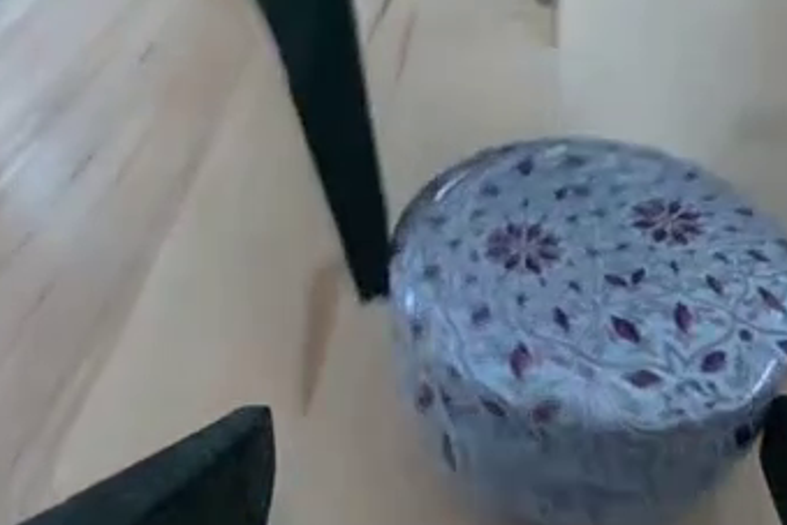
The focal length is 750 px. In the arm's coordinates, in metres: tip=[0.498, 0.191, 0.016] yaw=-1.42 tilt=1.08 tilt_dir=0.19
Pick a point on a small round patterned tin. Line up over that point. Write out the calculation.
Small round patterned tin: pixel (598, 315)
Where the gripper would land: (526, 437)
Gap right in the image ~ 0.010 m
Gap up in the image ~ 0.007 m
Image right, in the arm's axes = (cos(yaw), sin(yaw)) = (cos(-1.42), sin(-1.42)) = (0.150, -0.989)
Image up, in the arm's axes = (-sin(yaw), cos(yaw)) = (0.989, 0.150)
Move = gap right * image right + gap up * image up = 0.010 * (0.150, -0.989) + 0.007 * (0.989, 0.150) = (0.008, -0.009) m
New position = tip + move = (0.498, 0.191) + (0.008, -0.009) = (0.506, 0.182) m
Length of the move = sqrt(0.008**2 + (-0.009)**2) = 0.012 m
Lined up before moving (within 0.02 m)? 0.012 < 0.02, so yes
